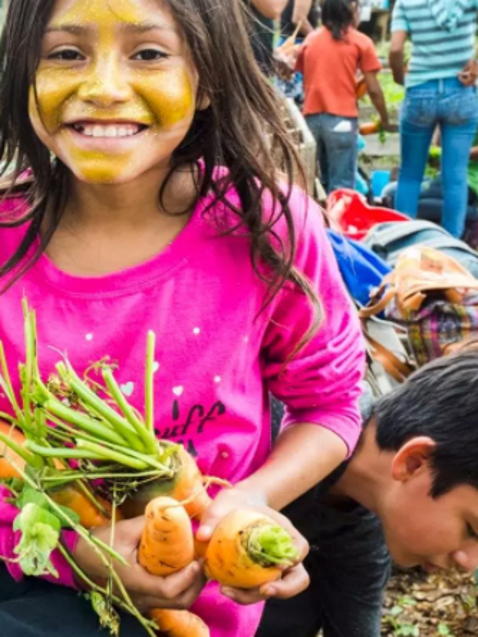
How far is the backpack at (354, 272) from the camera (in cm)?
363.3
